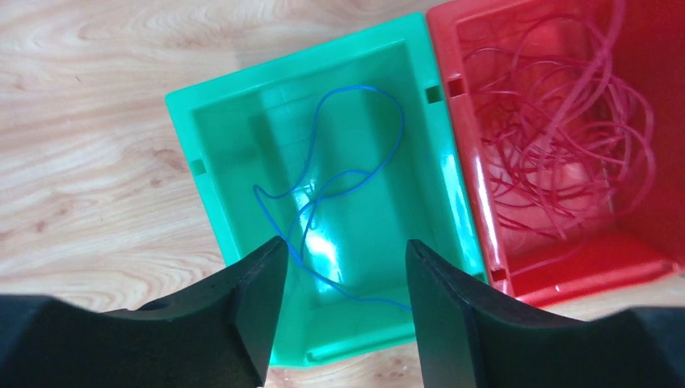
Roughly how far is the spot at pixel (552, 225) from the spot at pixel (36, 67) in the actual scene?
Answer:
approx 366mm
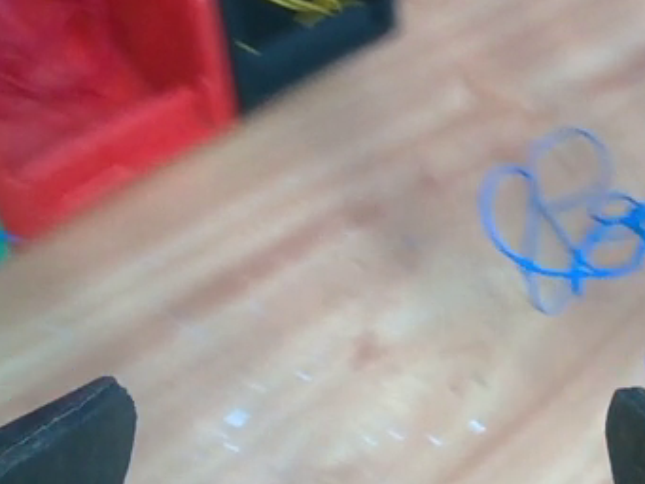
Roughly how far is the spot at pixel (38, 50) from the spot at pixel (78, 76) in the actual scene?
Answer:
approx 21mm
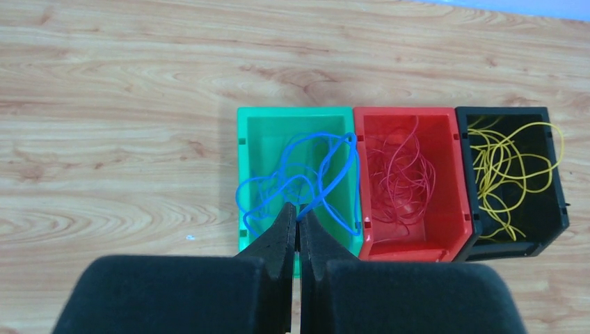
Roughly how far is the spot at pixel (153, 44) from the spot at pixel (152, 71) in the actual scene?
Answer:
approx 37mm
